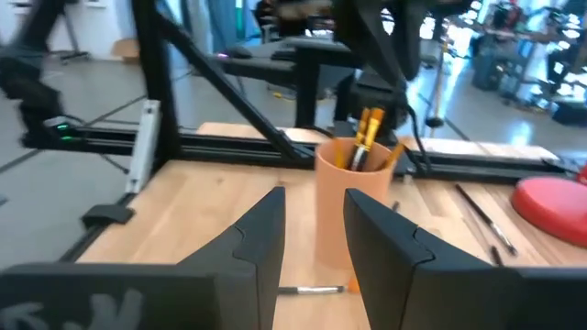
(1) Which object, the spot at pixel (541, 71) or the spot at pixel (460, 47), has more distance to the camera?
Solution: spot at pixel (460, 47)
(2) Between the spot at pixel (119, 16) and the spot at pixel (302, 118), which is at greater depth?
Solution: spot at pixel (119, 16)
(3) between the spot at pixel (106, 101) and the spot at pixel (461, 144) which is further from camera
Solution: spot at pixel (106, 101)
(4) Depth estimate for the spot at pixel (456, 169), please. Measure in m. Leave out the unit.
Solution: 0.51
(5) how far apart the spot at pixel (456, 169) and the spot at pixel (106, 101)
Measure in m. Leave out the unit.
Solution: 3.49
